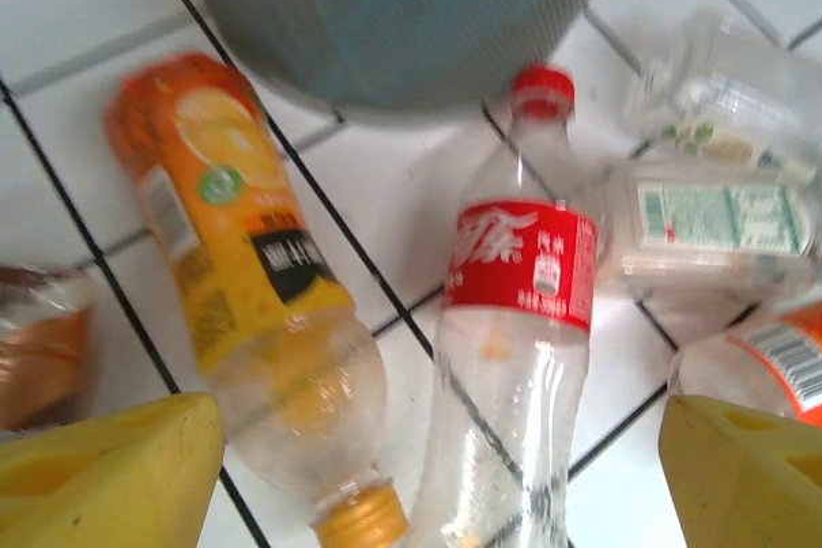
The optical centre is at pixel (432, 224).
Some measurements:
**If the gripper had to move its fingertip point to the red-capped bottle, what x, y, z displacement in mm along the camera axes (x right, y down, z forward) would that be?**
(29, 10, 109)

